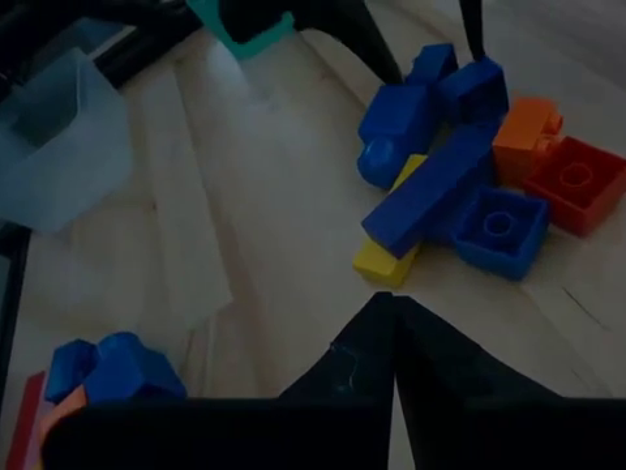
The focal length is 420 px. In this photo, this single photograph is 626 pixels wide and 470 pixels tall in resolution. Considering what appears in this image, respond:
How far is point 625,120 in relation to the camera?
199 millimetres

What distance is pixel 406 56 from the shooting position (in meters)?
0.314

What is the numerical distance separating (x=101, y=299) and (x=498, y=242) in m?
0.289

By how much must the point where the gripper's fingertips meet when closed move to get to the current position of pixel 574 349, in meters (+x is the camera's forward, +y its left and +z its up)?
(0.053, -0.084, -0.027)

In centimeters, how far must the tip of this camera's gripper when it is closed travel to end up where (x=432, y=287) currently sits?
10.5

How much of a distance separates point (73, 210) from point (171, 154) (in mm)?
109

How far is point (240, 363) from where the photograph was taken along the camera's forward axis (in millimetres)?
238

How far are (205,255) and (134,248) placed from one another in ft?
0.265

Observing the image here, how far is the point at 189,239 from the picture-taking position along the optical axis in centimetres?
32.0

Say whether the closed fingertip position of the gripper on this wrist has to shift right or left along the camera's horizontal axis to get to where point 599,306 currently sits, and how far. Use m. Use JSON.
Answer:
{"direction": "right", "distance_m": 0.097}

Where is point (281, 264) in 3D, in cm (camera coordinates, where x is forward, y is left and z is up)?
(26.3, 1.9, -1.8)

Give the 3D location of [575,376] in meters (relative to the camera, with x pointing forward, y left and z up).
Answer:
(0.155, -0.103, -0.055)

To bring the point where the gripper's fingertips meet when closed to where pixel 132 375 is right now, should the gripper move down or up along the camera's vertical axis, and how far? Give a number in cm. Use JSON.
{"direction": "down", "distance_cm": 5.4}

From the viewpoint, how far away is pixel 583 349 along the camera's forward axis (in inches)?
6.23

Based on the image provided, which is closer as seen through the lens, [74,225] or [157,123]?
[74,225]

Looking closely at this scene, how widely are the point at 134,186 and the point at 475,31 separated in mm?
314

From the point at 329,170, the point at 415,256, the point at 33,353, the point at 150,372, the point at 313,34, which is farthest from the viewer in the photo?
the point at 313,34

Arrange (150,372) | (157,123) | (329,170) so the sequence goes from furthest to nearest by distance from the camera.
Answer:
(157,123)
(329,170)
(150,372)

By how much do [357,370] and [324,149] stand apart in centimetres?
25.0

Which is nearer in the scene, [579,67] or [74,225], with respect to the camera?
[579,67]

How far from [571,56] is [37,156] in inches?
16.00

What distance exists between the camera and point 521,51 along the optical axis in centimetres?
26.0

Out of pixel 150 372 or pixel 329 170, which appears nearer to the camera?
pixel 150 372

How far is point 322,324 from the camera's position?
225 millimetres

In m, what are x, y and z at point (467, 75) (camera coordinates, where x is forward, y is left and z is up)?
(0.226, -0.085, 0.088)

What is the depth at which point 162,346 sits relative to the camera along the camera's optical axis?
27.5 cm

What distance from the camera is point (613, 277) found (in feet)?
0.545
